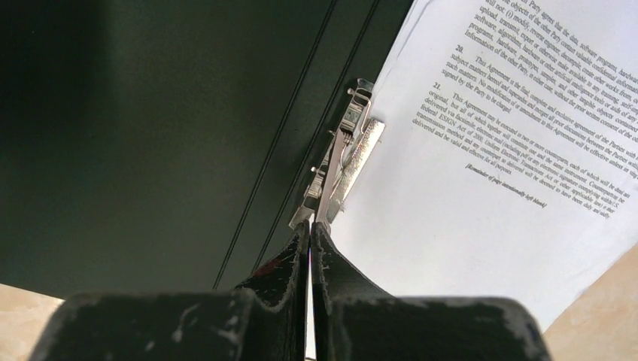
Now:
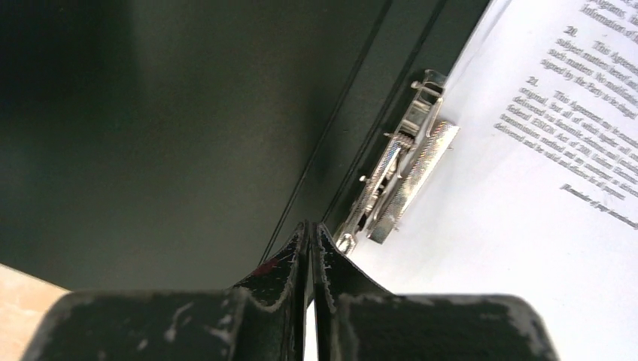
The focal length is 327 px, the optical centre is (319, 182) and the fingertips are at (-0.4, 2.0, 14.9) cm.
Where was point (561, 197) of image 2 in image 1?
[466, 174]
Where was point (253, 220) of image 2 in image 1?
[220, 210]
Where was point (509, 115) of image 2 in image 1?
[422, 112]
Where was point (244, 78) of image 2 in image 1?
[206, 89]
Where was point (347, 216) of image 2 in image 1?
[302, 201]
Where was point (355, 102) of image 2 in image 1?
[302, 106]
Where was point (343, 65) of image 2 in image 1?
[291, 76]
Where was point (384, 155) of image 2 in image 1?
[328, 149]
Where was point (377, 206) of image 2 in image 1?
[326, 192]
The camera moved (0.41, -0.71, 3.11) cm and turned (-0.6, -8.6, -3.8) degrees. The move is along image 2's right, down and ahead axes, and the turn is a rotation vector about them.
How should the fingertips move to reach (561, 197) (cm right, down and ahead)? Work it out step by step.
Same point in image 1: (466, 174)
Lens distortion: small
With the camera's turn undone = (466, 174) rotated by (0.6, 8.6, 3.8) degrees = (530, 182)
Disparity in x = 530 - 561 = -31 px
Pixels from centre = 530 - 319 = 211 px
Depth = (focal length * move right - pixels from centre * move ahead) / disparity = (327 * 0.41 - 211 * 3.11) / (-31) = (134.07 - 656.21) / (-31) = -522.14 / (-31) = 16.8 cm
Right of the camera: about 12.7 cm
Down from the camera: about 0.8 cm
Offset = (right, down, depth) - fingertips = (12.7, 0.8, 16.8) - (-0.4, 2.0, 14.9) = (13.1, -1.2, 1.9) cm
If I closed now, would that point be between the fingertips? no
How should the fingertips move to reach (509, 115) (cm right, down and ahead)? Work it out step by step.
Same point in image 1: (422, 112)
Lens distortion: small
With the camera's turn undone = (422, 112) rotated by (0.6, 8.6, 3.8) degrees = (484, 113)
Disparity in x = 484 - 509 = -25 px
Pixels from centre = 484 - 319 = 165 px
Depth = (focal length * move right - pixels from centre * move ahead) / disparity = (327 * 0.41 - 165 * 3.11) / (-25) = (134.07 - 513.15) / (-25) = -379.08 / (-25) = 15.2 cm
Right of the camera: about 9.0 cm
Down from the camera: about -3.2 cm
Offset = (right, down, depth) - fingertips = (9.0, -3.2, 15.2) - (-0.4, 2.0, 14.9) = (9.4, -5.2, 0.3) cm
If I closed now, would that point be between the fingertips? no
